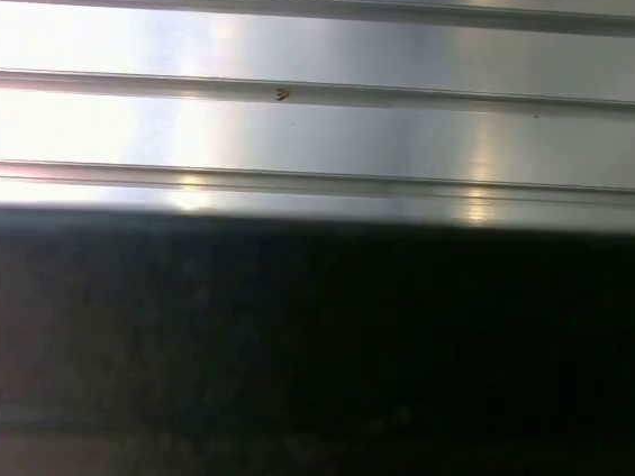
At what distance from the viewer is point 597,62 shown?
204 mm

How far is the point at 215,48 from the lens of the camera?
0.20 meters

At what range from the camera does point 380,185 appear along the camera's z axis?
0.653 feet

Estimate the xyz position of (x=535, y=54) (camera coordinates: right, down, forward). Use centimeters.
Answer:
(10.0, -8.5, 20.3)

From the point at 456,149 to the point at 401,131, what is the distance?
0.03 metres

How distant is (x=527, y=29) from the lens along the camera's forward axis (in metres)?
0.20

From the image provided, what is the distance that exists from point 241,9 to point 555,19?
14.6cm

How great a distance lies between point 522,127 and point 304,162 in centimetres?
10.1

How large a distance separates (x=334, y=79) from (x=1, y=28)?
0.15m

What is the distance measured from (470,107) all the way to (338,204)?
76 mm

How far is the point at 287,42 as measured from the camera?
200mm

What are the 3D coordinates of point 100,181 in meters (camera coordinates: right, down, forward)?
(-0.094, -0.025, 0.194)

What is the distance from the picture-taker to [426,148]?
20.1 cm

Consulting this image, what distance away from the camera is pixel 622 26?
0.680 ft

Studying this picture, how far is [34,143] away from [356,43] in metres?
0.15

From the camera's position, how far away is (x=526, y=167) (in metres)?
0.20

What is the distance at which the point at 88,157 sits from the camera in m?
0.19

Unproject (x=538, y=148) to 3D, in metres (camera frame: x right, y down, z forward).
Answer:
(0.101, -0.041, 0.201)
